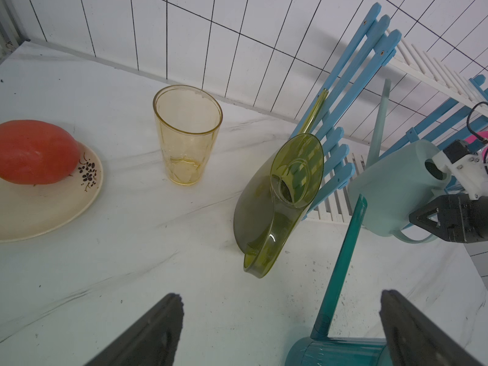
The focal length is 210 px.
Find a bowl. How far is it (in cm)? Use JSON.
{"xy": [33, 208], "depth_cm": 26.0}
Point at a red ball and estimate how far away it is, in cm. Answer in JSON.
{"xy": [28, 150], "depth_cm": 23.6}
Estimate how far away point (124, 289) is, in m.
0.260
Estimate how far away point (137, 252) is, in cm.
28.4
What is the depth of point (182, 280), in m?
0.290
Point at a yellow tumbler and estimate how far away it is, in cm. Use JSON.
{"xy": [187, 135], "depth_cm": 24.9}
